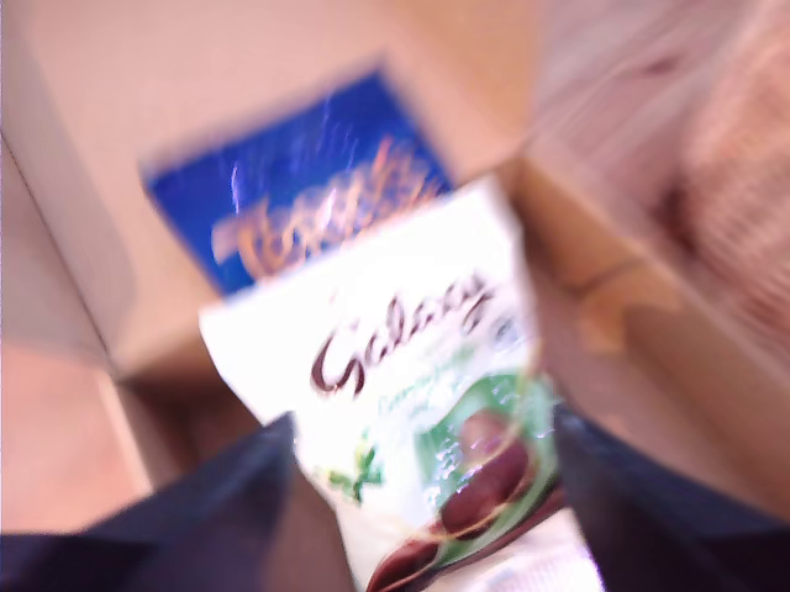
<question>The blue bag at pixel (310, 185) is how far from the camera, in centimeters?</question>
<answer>21.6</answer>
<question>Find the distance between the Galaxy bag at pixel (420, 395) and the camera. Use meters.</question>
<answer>0.202</answer>
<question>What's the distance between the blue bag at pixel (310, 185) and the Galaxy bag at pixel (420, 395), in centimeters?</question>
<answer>9.1</answer>
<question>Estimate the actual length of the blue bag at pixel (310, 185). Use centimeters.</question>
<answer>10.4</answer>
